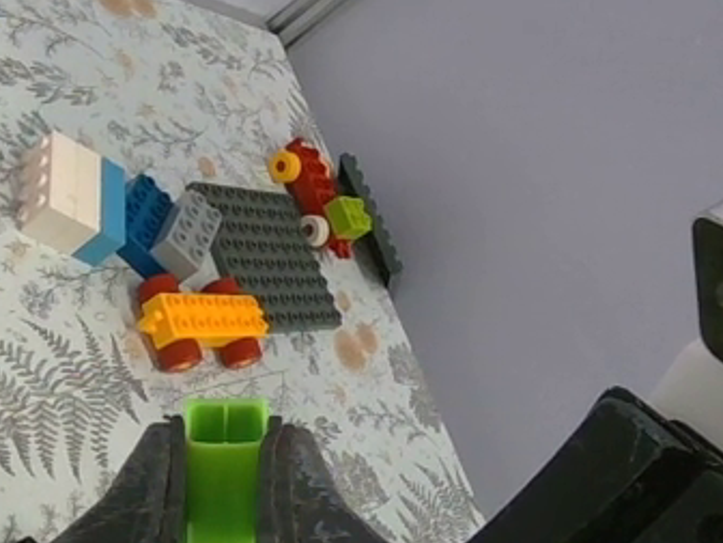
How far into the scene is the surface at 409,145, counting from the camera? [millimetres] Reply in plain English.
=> About 964 millimeters from the camera.
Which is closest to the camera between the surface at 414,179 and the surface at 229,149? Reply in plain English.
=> The surface at 229,149, I think.
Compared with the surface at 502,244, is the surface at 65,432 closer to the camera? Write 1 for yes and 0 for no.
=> 1
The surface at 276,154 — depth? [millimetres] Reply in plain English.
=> Somewhere near 861 millimeters.
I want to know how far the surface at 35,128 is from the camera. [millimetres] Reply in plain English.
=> 609 millimeters or so.
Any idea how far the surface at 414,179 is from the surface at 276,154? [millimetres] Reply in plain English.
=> 166 millimeters
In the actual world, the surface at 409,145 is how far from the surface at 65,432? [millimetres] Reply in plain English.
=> About 550 millimeters.
